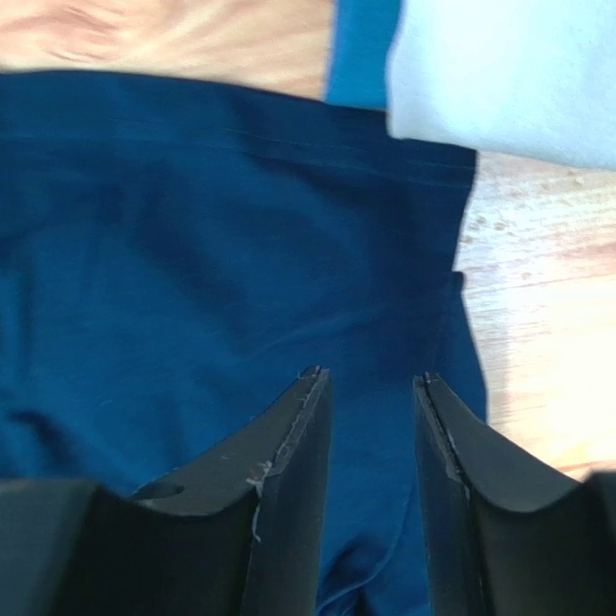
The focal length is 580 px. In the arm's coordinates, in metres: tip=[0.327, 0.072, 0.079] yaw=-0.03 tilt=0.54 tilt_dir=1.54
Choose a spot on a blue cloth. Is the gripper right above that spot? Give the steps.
Blue cloth: at (356, 56)
Where the gripper would land: (371, 304)
Error right in the picture ≈ -0.003 m
Error up in the picture ≈ 0.083 m
Picture right, in the arm's axes = (cos(yaw), sin(yaw)) = (cos(-0.03), sin(-0.03)) = (1.000, -0.030)
Picture up, in the arm's axes = (-sin(yaw), cos(yaw)) = (0.030, 1.000)
Move = error right · picture right + error up · picture up = -0.003 · (1.000, -0.030) + 0.083 · (0.030, 1.000) = (-0.001, 0.083) m
Target = tip + move = (0.327, 0.072) + (-0.001, 0.083) = (0.326, 0.155) m
Distance to move = √((-0.001)² + 0.083²) = 0.083 m
Lined up (within 0.02 m)? 0.083 ≥ 0.02, so no
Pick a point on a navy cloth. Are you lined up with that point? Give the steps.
Navy cloth: at (170, 239)
Where the gripper would land: (371, 304)
Error right in the picture ≈ -0.072 m
Error up in the picture ≈ 0.026 m
Picture right, in the arm's axes = (cos(yaw), sin(yaw)) = (cos(-0.03), sin(-0.03)) = (1.000, -0.030)
Picture up, in the arm's axes = (-sin(yaw), cos(yaw)) = (0.030, 1.000)
Move = error right · picture right + error up · picture up = -0.072 · (1.000, -0.030) + 0.026 · (0.030, 1.000) = (-0.071, 0.028) m
Target = tip + move = (0.327, 0.072) + (-0.071, 0.028) = (0.256, 0.100) m
Distance to move = √((-0.071)² + 0.028²) = 0.076 m
Lined up (within 0.02 m)? 0.076 ≥ 0.02, so no
